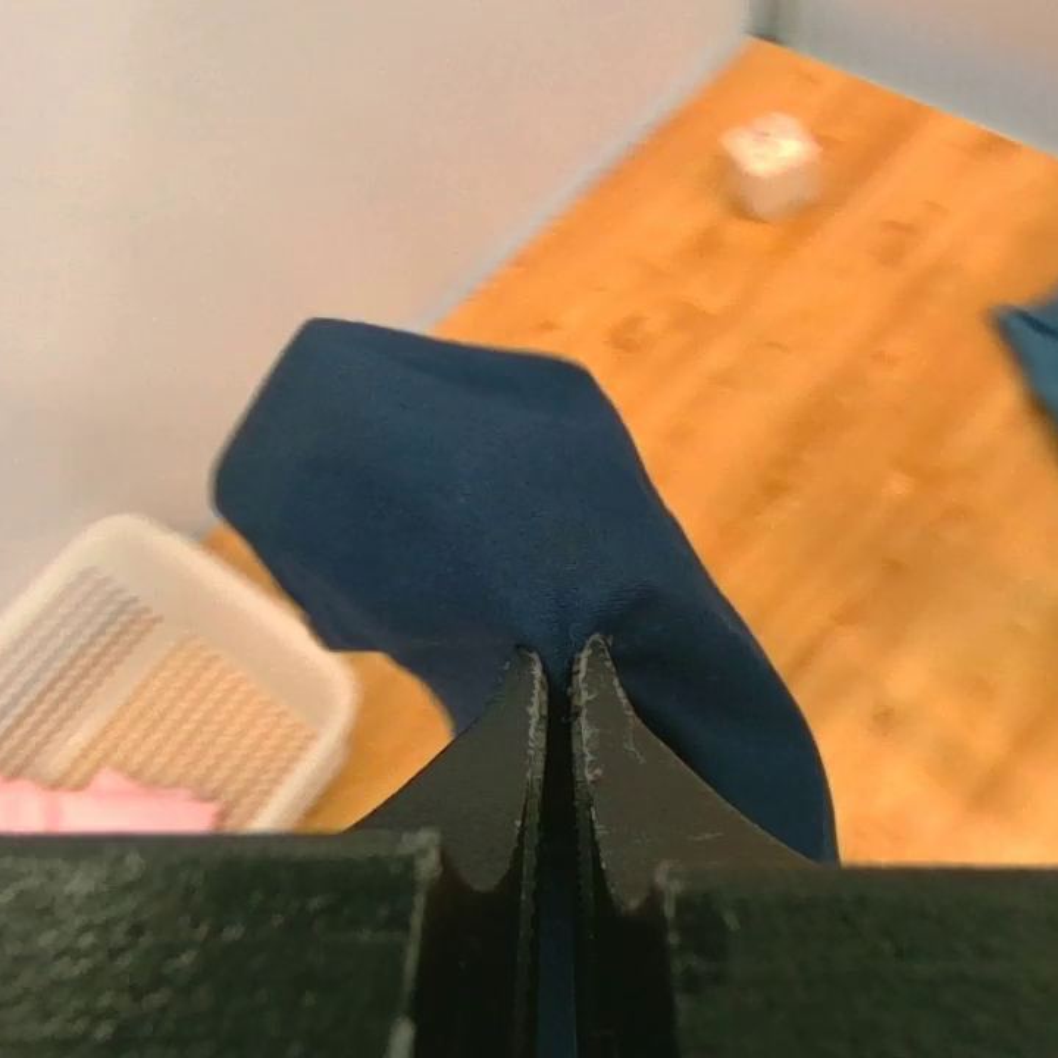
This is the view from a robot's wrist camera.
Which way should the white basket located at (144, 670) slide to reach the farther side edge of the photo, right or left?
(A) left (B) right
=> (B)
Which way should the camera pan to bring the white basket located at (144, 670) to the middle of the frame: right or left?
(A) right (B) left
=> (B)
